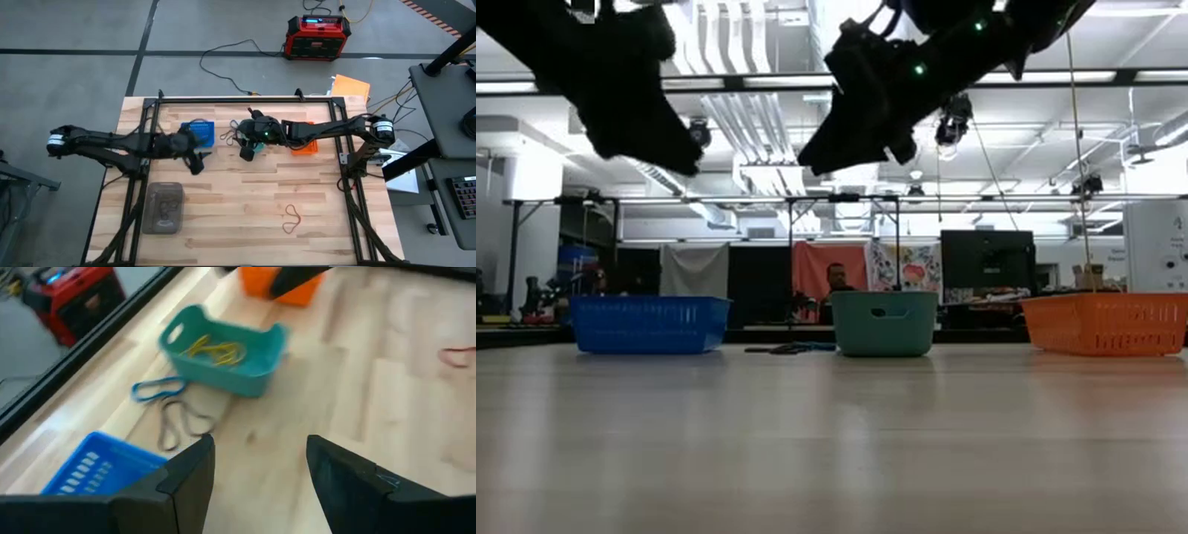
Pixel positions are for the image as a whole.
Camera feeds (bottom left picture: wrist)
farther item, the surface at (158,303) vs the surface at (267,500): surface at (158,303)
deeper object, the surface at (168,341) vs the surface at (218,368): surface at (168,341)
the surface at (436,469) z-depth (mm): 272
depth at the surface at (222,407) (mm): 318
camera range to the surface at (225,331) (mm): 361
